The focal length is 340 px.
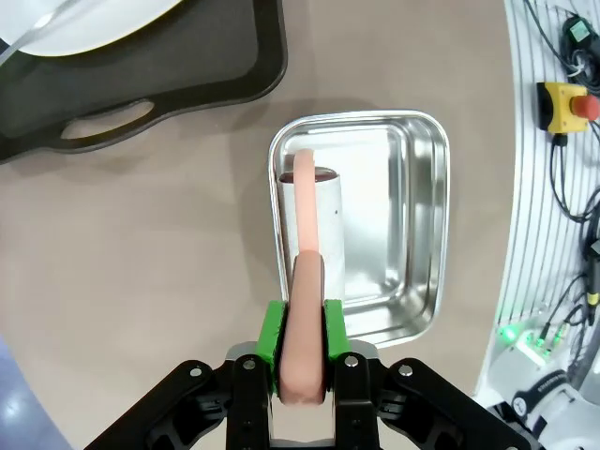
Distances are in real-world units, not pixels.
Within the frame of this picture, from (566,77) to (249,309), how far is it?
0.615m

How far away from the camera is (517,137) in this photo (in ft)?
1.426

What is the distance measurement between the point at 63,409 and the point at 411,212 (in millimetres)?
473

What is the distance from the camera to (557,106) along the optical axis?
379mm

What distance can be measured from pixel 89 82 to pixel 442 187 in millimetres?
288

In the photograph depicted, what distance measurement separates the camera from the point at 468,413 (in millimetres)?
77

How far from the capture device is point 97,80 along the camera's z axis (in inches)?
8.65

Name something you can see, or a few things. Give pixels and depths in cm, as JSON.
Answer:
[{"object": "white cleaning roller", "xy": [320, 220], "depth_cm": 20.5}, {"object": "small steel pan", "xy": [412, 234], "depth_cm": 28.5}]

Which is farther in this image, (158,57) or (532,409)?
(532,409)

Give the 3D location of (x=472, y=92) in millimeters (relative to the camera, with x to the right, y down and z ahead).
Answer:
(158, -125, 263)

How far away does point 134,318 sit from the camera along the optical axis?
29.1 cm

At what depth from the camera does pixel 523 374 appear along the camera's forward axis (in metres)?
0.497

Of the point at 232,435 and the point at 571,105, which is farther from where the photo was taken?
the point at 571,105

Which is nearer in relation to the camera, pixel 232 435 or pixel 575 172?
pixel 232 435

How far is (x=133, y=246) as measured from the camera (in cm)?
26.9

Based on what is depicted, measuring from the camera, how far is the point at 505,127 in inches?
10.91

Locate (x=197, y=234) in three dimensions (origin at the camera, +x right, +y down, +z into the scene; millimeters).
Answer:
(-84, 4, 274)

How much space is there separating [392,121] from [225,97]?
4.97 inches
